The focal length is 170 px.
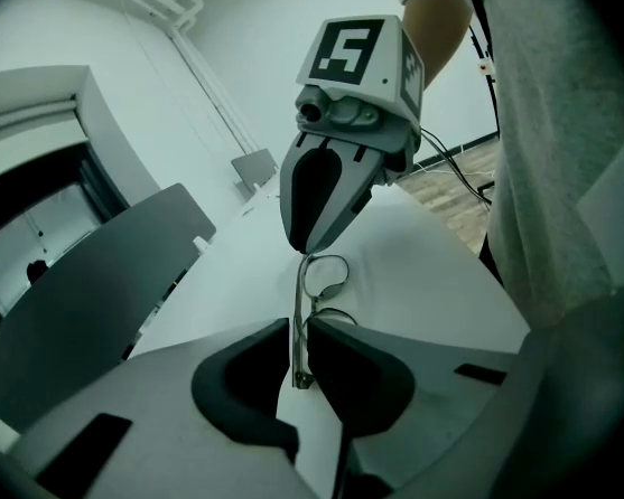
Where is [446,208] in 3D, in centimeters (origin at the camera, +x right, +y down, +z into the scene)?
(119.2, -34.1, 126.9)

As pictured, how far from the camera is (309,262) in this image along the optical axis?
0.751 feet

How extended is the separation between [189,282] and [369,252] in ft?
1.464

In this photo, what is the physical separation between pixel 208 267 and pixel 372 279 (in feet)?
1.335

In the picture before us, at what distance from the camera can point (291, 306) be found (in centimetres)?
18.7

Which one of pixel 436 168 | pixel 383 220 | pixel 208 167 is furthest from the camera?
pixel 436 168

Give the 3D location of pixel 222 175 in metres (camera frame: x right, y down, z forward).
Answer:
(-0.586, -0.489, 0.961)

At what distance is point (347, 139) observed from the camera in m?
0.119

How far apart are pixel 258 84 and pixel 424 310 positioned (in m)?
2.066

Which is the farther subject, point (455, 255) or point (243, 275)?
point (243, 275)

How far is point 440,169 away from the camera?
1709mm

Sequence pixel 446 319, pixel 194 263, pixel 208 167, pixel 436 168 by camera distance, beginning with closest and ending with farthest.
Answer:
pixel 446 319
pixel 194 263
pixel 208 167
pixel 436 168

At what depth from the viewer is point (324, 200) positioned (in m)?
0.135

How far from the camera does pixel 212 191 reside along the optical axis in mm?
813

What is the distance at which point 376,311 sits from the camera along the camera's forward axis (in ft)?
0.457

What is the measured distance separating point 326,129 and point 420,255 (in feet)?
0.494

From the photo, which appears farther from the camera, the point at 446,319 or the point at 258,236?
the point at 258,236

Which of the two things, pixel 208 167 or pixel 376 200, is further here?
pixel 208 167

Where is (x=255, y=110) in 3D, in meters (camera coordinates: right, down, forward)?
(-0.546, -1.408, 1.333)

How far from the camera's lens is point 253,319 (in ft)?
0.637

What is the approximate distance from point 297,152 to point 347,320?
0.541ft

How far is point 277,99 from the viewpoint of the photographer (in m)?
1.288

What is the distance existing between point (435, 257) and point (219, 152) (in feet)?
4.426
